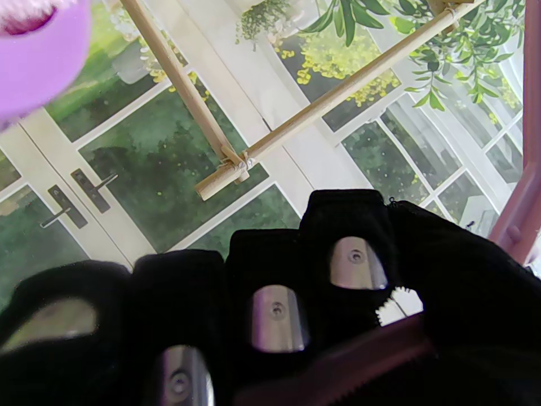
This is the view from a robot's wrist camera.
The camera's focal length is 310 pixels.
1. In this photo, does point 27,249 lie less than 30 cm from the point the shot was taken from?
No.
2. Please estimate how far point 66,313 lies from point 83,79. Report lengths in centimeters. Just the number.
51
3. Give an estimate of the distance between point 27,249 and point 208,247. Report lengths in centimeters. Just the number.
26
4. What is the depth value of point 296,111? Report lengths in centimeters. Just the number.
52
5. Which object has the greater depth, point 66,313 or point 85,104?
point 85,104
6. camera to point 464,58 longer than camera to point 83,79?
Yes.
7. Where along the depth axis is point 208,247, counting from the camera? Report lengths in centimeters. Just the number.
48
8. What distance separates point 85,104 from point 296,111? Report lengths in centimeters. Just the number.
33
